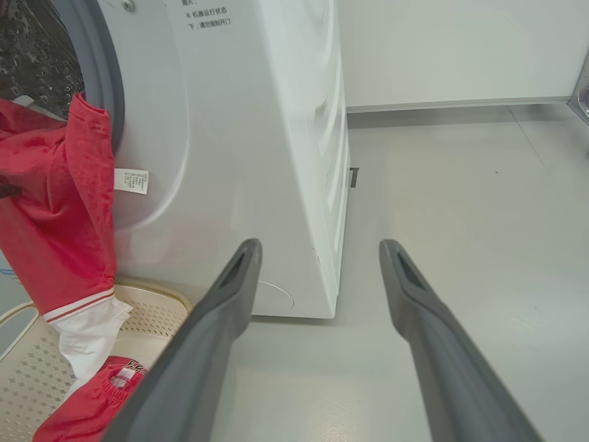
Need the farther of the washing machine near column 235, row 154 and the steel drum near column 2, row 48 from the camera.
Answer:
the steel drum
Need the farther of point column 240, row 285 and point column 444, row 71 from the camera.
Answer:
point column 444, row 71
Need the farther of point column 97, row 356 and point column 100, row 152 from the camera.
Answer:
point column 97, row 356
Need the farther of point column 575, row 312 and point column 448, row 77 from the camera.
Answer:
point column 448, row 77
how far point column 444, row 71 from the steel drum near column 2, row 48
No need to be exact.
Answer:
87 cm
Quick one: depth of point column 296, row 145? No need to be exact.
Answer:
27 cm
